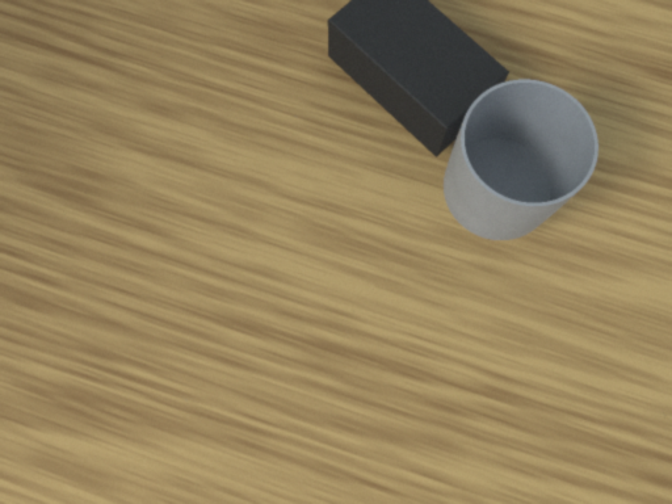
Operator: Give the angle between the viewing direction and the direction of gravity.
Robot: 15 deg.
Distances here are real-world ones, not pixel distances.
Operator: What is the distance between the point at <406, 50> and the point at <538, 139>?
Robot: 3 in.
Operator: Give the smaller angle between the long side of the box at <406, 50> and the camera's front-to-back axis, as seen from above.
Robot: 44 deg.
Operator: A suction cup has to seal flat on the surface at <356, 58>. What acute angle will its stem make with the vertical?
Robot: 90 deg.
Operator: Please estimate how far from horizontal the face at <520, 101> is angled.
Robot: 89 deg.
